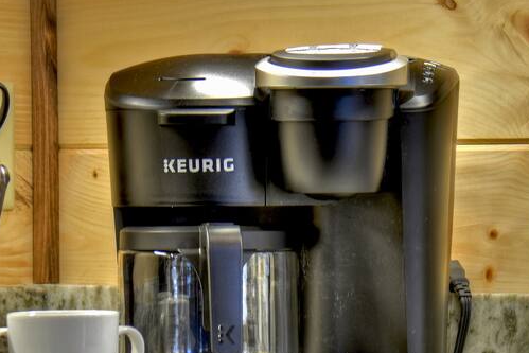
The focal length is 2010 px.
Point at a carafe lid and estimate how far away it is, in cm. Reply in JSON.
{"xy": [191, 239], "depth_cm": 174.3}
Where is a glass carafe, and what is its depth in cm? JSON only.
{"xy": [206, 301], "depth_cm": 171.3}
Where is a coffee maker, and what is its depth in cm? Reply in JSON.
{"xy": [285, 236], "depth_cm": 178.0}
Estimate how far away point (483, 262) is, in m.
1.930
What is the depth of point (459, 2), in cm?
194.0
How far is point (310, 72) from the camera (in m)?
1.703
